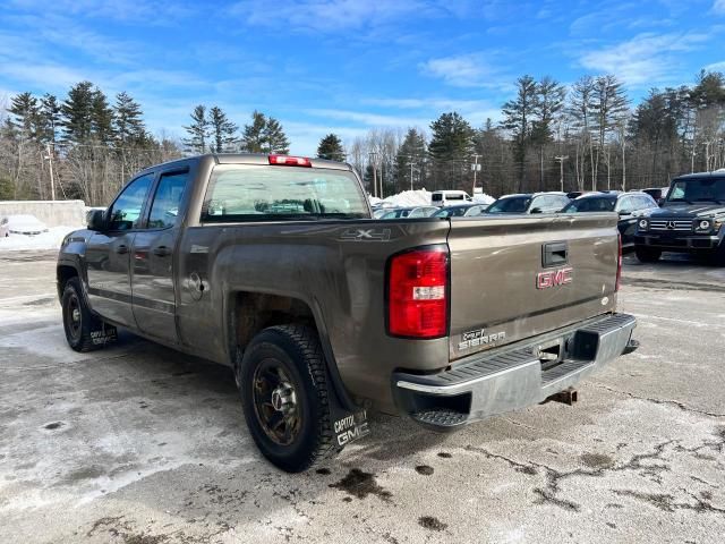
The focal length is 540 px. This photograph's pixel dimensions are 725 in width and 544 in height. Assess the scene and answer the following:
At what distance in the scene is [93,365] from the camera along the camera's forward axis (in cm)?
553

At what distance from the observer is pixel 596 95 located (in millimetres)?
78875

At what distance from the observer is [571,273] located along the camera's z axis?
3.29 metres

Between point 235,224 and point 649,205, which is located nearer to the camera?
point 235,224

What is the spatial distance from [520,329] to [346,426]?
3.54 ft

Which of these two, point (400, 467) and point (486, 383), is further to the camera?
point (400, 467)

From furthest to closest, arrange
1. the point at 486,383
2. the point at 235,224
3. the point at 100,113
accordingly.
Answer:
the point at 100,113
the point at 235,224
the point at 486,383

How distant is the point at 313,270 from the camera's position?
9.23 feet

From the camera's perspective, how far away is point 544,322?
3125 mm

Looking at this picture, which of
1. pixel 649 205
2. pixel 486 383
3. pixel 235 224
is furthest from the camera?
pixel 649 205

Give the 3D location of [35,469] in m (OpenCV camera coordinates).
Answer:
(-1.97, 1.19, 3.28)

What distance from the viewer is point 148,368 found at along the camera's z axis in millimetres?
5363

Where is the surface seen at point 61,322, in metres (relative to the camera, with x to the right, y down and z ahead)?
(-4.39, 0.74, 7.95)

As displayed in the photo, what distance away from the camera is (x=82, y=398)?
4.52 meters

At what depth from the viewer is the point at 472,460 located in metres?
3.28

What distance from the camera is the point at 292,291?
116 inches

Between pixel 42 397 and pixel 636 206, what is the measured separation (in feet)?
48.7

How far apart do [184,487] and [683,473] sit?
2795 mm

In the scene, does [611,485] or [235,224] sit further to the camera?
[235,224]

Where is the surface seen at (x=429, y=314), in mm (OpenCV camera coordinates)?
(307, 193, 2477)

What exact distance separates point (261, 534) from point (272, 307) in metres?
1.27

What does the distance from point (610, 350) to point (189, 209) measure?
9.79 ft

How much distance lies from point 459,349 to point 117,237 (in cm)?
361
